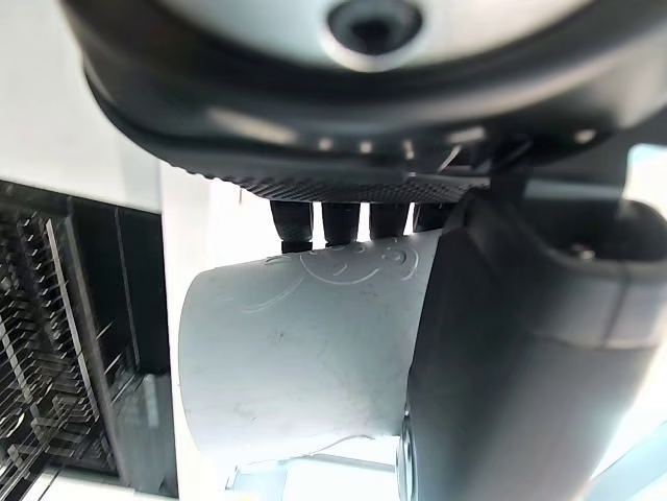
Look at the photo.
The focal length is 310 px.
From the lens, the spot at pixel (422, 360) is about 6.6 centimeters away.
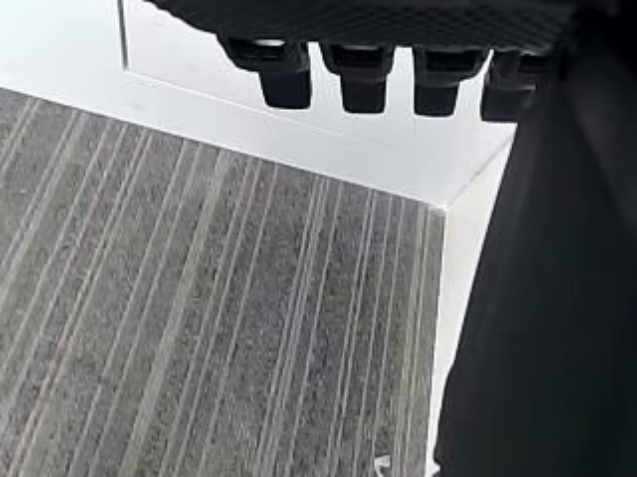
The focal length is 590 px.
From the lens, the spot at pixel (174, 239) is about 65.0 centimeters away.
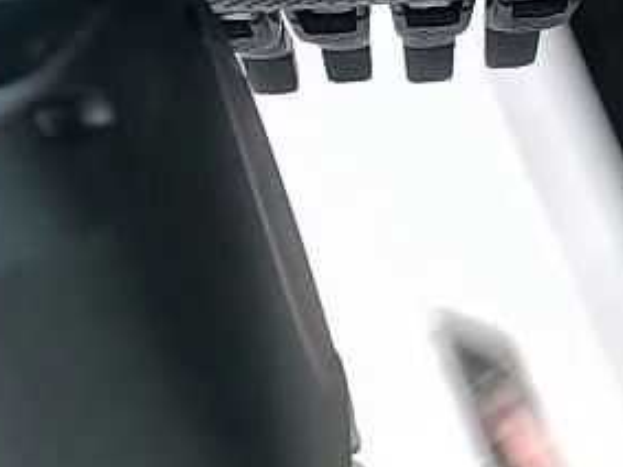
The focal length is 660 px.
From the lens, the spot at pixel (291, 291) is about 7.0 centimeters away.
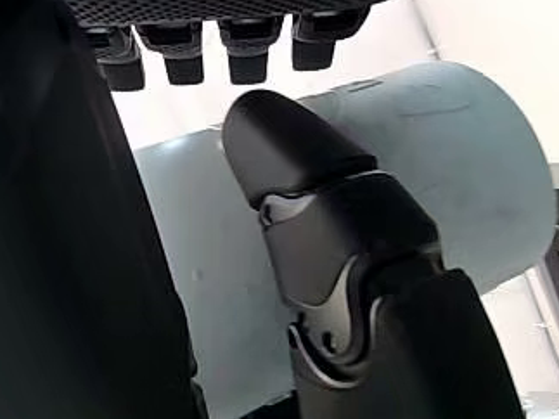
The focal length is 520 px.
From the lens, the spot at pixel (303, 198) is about 9.6 centimeters away.
